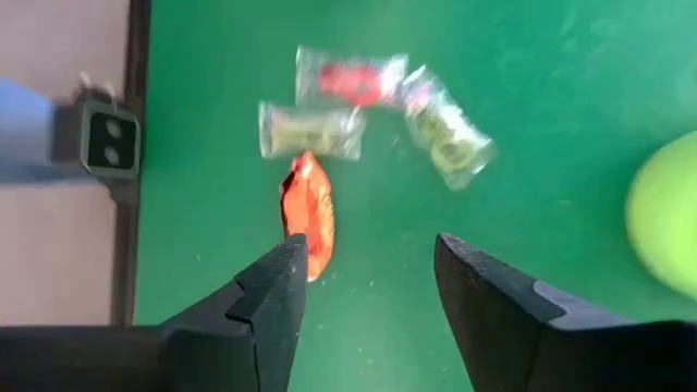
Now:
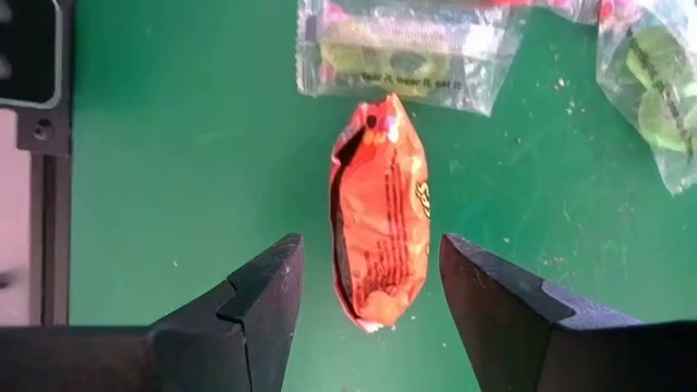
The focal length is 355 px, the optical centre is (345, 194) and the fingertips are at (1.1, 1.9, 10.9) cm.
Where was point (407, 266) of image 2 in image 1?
[321, 240]
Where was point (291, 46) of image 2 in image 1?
[256, 135]
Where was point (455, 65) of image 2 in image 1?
[338, 135]
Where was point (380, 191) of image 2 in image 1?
[303, 202]
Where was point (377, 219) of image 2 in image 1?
[303, 217]
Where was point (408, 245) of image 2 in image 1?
[320, 229]
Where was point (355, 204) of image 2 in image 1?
[292, 211]
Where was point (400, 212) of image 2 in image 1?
[314, 213]
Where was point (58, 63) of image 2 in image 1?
[136, 151]
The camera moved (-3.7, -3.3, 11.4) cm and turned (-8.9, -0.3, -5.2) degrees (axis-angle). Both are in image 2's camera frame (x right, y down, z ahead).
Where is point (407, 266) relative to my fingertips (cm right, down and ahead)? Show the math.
In image 1: (321, 240)
Lens distortion: small
Without the rotation = (321, 240) rotated by (8.9, 0.3, 5.2) degrees = (321, 182)
Parallax in x = 321 - 407 = -86 px
Pixels from centre = 321 - 345 = -24 px
Depth = (focal length · move right - pixels from centre · move ahead) / parallax = (355 · (-3.7) - (-24) · 11.4) / (-86) = (-1313.5 - (-273.6)) / (-86) = -1039.9 / (-86) = 12.1 cm
Right of the camera = (x - centre x) · depth / focal length = (407 - 345) · 12.1 / 355 = 2.1 cm
Down from the camera = (y - centre y) · depth / focal length = (266 - 194) · 12.1 / 355 = 2.5 cm
From the fingertips = (right, down, depth) - fingertips = (2.1, 2.5, 12.1) - (1.1, 1.9, 10.9) = (1.0, 0.6, 1.2) cm
Would the fingertips close on that exact spot? maybe
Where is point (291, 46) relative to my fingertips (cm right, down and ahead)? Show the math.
In image 1: (256, 135)
Lens distortion: small
Without the rotation = (256, 135) rotated by (8.9, 0.3, 5.2) degrees = (263, 68)
Parallax in x = 263 - 291 = -28 px
Pixels from centre = 263 - 345 = -82 px
Depth = (focal length · move right - pixels from centre · move ahead) / parallax = (355 · (-3.7) - (-82) · 11.4) / (-28) = (-1313.5 - (-934.8)) / (-28) = -378.7 / (-28) = 13.5 cm
Right of the camera = (x - centre x) · depth / focal length = (291 - 345) · 13.5 / 355 = -2.1 cm
Down from the camera = (y - centre y) · depth / focal length = (46 - 194) · 13.5 / 355 = -5.6 cm
From the fingertips = (right, down, depth) - fingertips = (-2.1, -5.6, 13.5) - (1.1, 1.9, 10.9) = (-3.2, -7.5, 2.6) cm
Would the fingertips close on that exact spot? no
